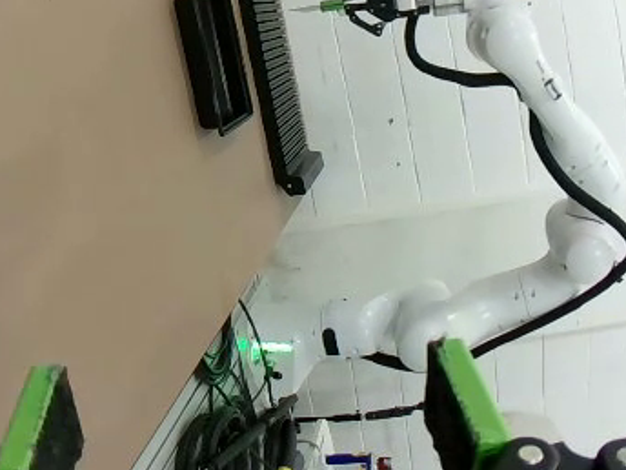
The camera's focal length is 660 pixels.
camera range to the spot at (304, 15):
2147 millimetres
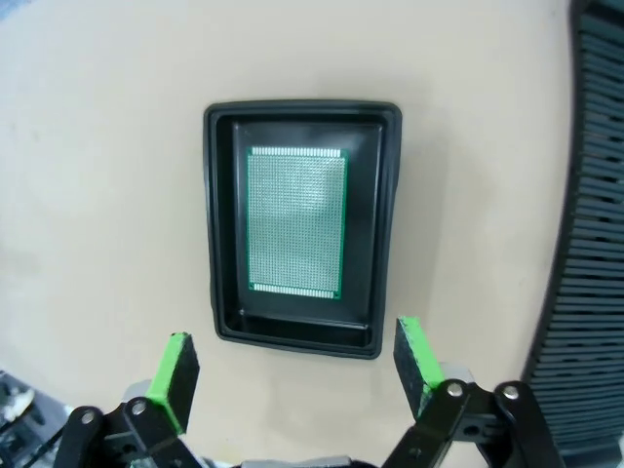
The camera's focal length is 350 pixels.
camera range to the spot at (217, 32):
245 millimetres
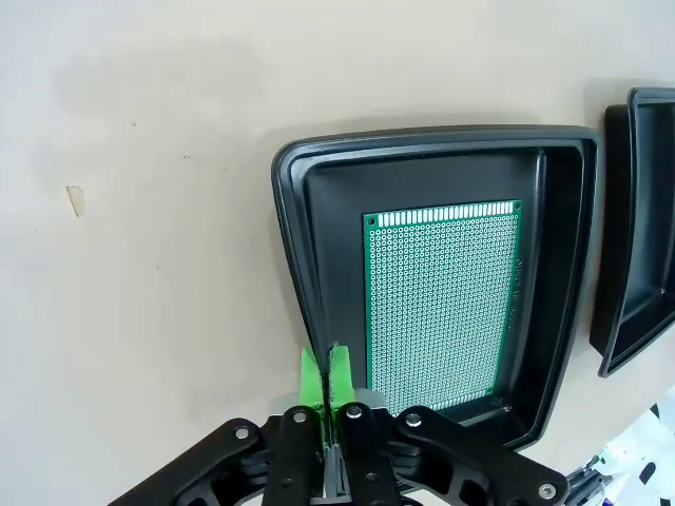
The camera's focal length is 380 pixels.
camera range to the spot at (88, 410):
147 millimetres
